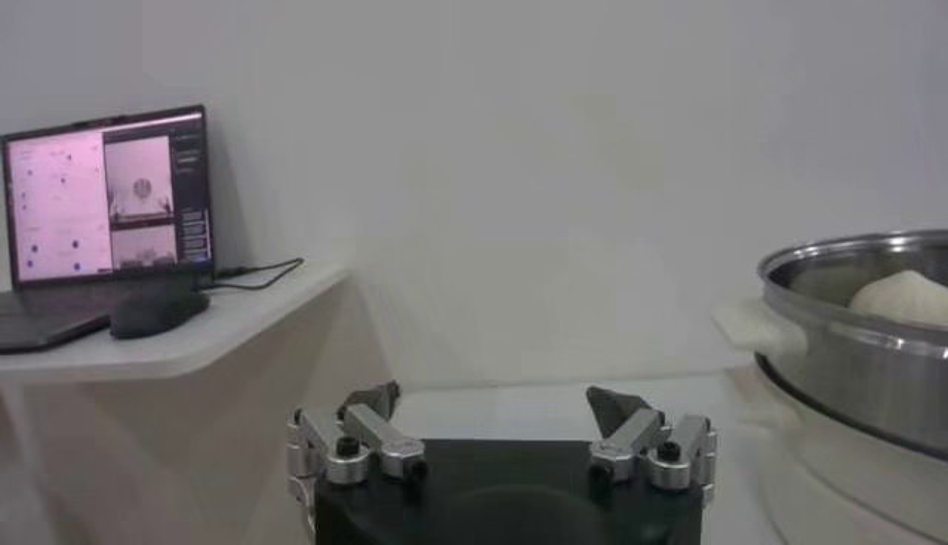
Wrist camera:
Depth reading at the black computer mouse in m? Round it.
0.47 m

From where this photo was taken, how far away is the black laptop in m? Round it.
0.72 m

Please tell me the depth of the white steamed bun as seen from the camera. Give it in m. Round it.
0.40 m

